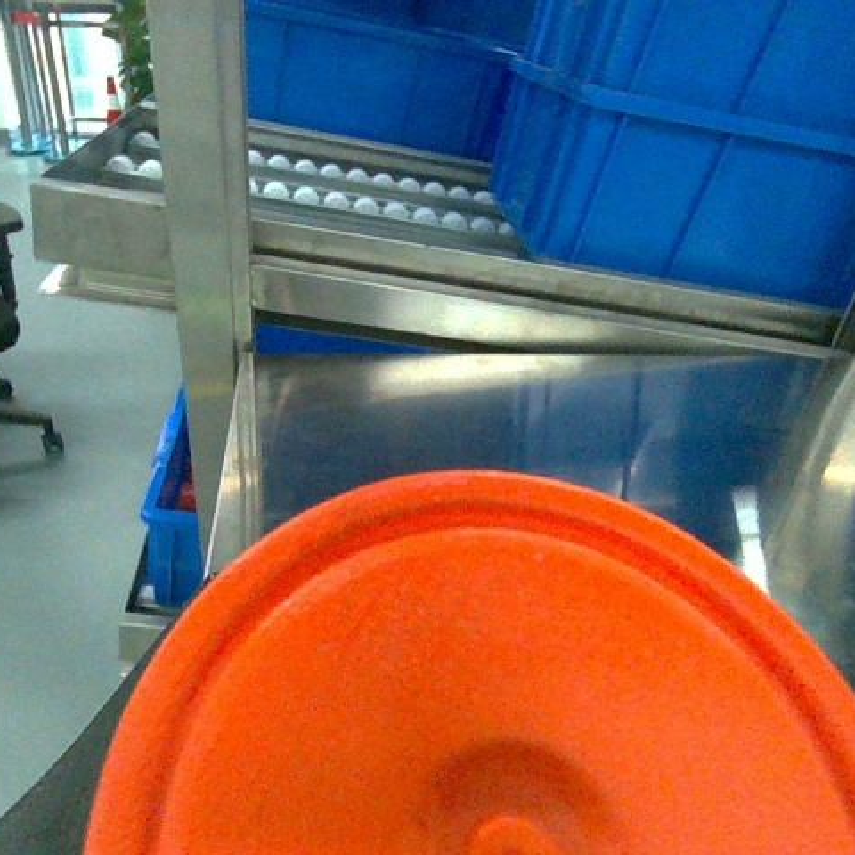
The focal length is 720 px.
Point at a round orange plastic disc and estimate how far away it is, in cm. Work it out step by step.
Position in the image: (472, 663)
Edges: (152, 663), (829, 663)
Apparent span = 829 - 152 = 677 px
True span ~ 7.6 cm
Distance from the camera = focal length * true span / apparent span = 720 * 7.6 / 677 = 8.1 cm
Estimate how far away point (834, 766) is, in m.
0.075
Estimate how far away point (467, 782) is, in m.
0.080
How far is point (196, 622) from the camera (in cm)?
8.6
